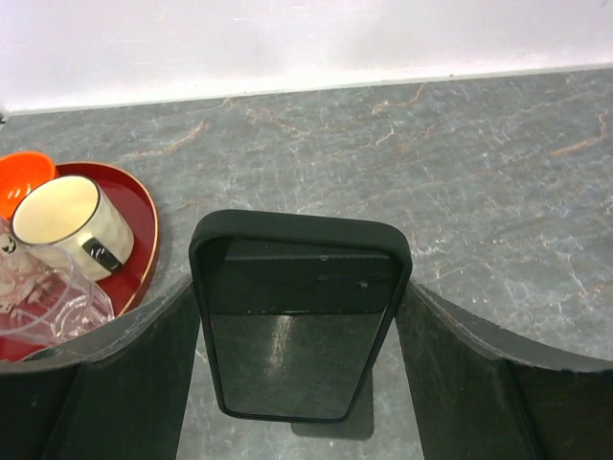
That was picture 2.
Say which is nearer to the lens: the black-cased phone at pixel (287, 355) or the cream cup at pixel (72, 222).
the black-cased phone
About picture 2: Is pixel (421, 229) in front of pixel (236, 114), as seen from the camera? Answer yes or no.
yes
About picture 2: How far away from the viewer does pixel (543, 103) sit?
It's about 52.1 centimetres away.
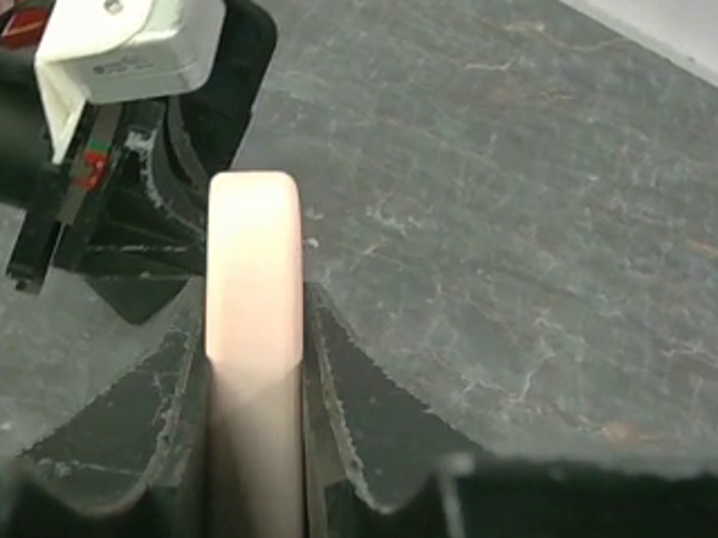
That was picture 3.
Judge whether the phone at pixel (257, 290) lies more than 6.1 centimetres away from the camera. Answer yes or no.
yes
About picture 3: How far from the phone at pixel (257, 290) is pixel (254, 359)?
About 0.8 centimetres apart.
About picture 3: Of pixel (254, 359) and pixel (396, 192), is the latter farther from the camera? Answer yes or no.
yes
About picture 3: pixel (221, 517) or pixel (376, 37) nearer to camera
Pretty sure it's pixel (221, 517).
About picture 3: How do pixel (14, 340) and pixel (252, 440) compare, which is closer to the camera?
The closer one is pixel (252, 440).
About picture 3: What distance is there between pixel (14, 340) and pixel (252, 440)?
They're about 49.1 centimetres apart.
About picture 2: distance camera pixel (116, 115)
Pixel (116, 115) sits about 59.4 centimetres away.
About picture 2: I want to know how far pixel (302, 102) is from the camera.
Its depth is about 56.8 centimetres.
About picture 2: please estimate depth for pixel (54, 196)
Around 38.0 centimetres.
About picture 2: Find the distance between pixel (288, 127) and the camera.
It's about 53.8 centimetres away.
